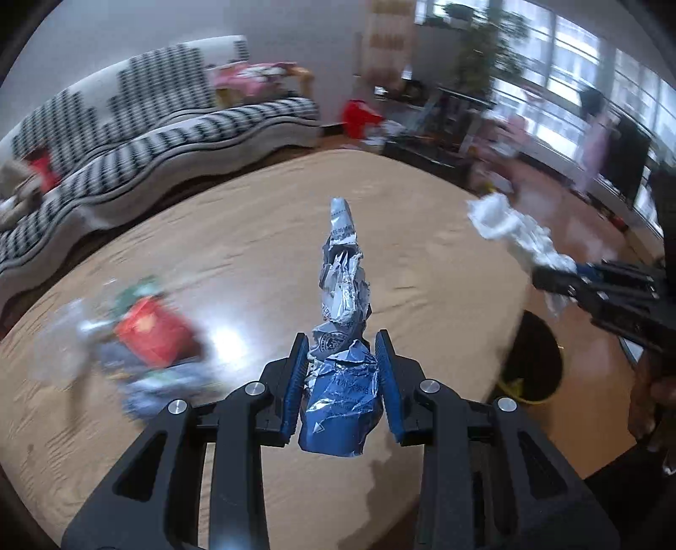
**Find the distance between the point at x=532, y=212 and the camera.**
143.6 centimetres.

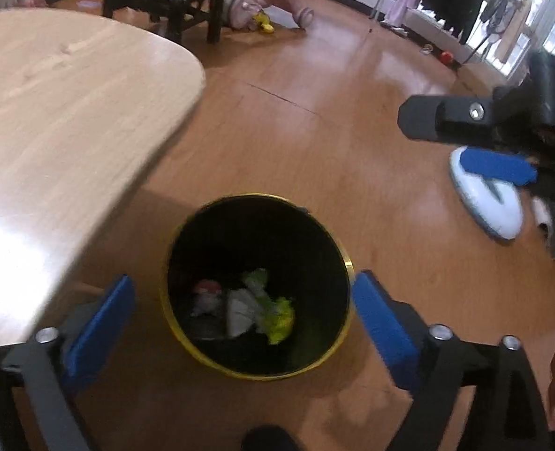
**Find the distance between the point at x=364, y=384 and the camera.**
56.5 centimetres.

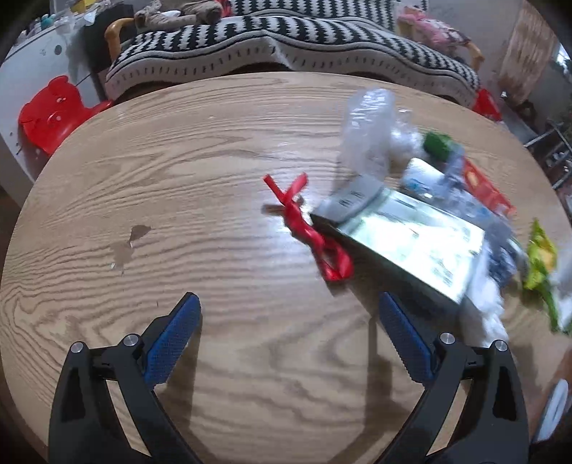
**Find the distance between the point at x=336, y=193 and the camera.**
14.8 centimetres.

